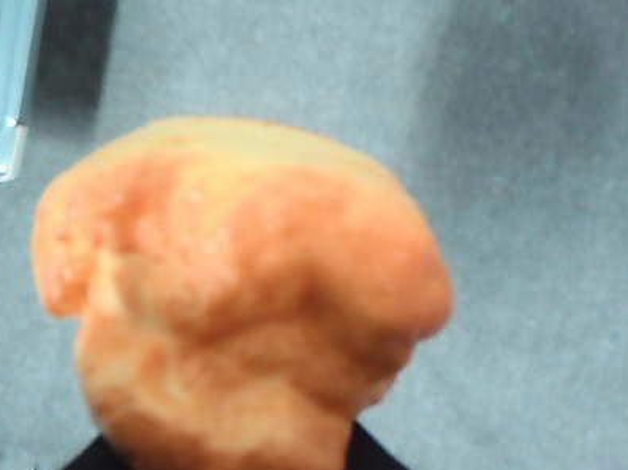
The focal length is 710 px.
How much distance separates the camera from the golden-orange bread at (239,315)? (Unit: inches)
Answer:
2.9 in, roughly.
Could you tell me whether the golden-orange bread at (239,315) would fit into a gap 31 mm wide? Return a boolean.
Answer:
false
